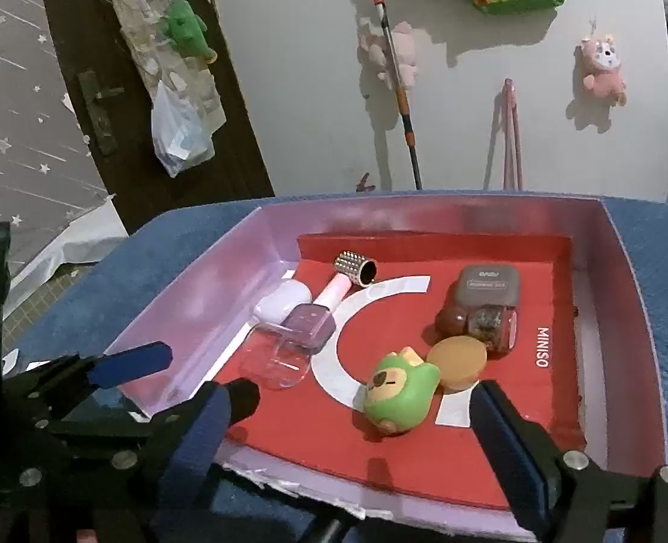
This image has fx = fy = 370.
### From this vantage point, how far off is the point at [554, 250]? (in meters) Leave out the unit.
0.256

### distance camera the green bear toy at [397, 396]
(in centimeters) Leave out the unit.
18.2

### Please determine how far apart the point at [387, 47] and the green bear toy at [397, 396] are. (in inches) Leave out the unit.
48.1

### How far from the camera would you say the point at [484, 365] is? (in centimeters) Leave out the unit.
19.8

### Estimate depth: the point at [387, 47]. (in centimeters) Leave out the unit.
107.2

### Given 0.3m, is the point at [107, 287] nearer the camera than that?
no

